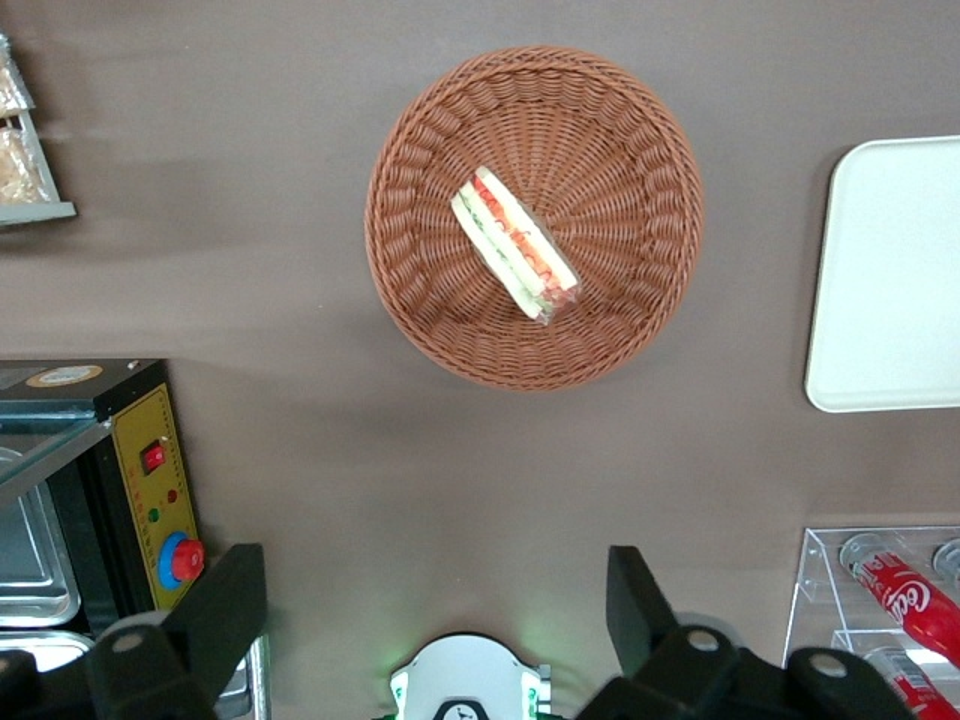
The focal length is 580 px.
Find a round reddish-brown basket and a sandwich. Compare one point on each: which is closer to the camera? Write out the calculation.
Round reddish-brown basket: at (435, 150), depth ~ 52.4 cm
Sandwich: at (515, 246), depth ~ 47.5 cm
Depths: 47.5 < 52.4
Closer: sandwich
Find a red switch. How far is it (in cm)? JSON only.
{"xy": [153, 456], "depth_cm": 58.0}
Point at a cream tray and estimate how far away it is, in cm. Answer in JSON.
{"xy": [894, 278], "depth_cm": 56.6}
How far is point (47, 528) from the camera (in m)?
0.52
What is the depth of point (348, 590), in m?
0.70
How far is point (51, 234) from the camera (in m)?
0.57
